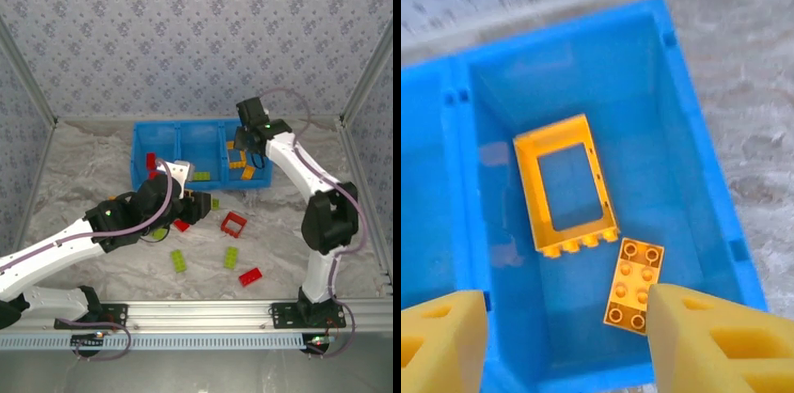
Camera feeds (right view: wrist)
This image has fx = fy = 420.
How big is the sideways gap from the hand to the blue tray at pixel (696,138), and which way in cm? right 7.7
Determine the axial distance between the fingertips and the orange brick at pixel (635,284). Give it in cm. 16.4
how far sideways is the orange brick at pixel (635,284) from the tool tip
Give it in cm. right 5.4
